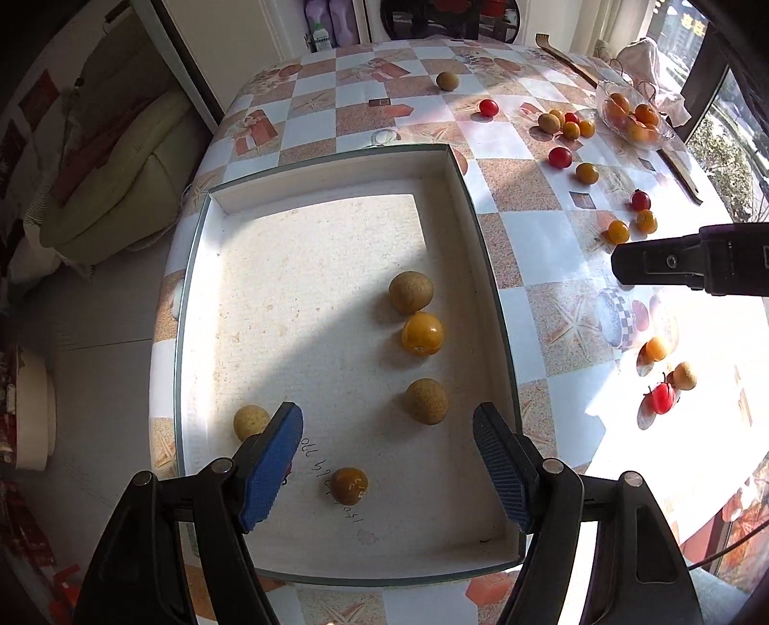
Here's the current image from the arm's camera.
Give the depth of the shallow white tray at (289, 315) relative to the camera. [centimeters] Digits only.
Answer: 20.1
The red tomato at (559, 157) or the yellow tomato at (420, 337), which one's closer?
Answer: yellow tomato
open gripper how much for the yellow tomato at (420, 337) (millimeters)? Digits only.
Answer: 24
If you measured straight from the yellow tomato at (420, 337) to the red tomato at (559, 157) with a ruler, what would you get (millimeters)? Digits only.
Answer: 227
